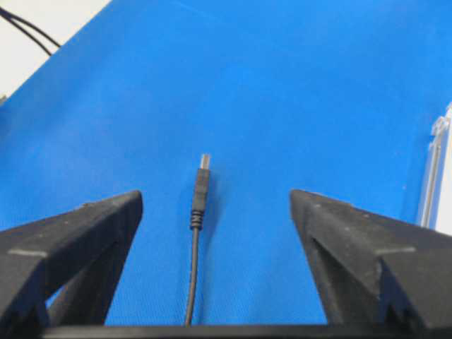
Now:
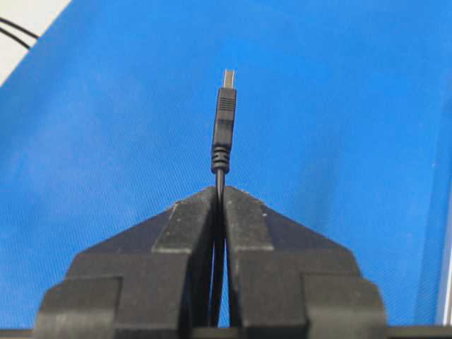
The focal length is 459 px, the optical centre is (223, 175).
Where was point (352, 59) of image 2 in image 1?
[338, 91]
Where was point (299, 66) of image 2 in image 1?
[291, 92]
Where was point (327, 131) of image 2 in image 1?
[311, 148]
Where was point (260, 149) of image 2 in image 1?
[251, 158]
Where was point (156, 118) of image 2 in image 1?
[161, 123]
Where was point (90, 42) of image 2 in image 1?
[107, 54]
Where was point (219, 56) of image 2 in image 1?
[221, 77]
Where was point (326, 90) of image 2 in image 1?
[313, 114]
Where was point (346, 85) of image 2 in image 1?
[330, 112]
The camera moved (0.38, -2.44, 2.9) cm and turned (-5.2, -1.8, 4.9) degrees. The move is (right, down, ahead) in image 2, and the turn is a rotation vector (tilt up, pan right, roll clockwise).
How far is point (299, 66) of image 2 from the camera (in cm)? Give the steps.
Match in image 1: (291, 92)
Lens distortion: small
With the camera's turn undone = (291, 92) rotated by (5.2, 1.8, -4.9) degrees = (298, 41)
Disparity in y = 41 - 66 = -25 px
Pixels from centre = 41 - 175 = -134 px
Depth = (focal length * move down - pixels from centre * move ahead) / disparity = (459 * (-2.44) - (-134) * 2.9) / (-25) = (-1119.96 - (-388.6)) / (-25) = -731.36 / (-25) = 29.3 cm
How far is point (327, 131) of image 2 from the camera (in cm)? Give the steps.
Match in image 1: (311, 148)
Lens distortion: small
With the camera's turn undone = (311, 148) rotated by (5.2, 1.8, -4.9) degrees = (323, 97)
Disparity in y = 97 - 131 = -34 px
Pixels from centre = 97 - 175 = -78 px
Depth = (focal length * move down - pixels from centre * move ahead) / disparity = (459 * (-2.44) - (-78) * 2.9) / (-34) = (-1119.96 - (-226.2)) / (-34) = -893.76 / (-34) = 26.3 cm
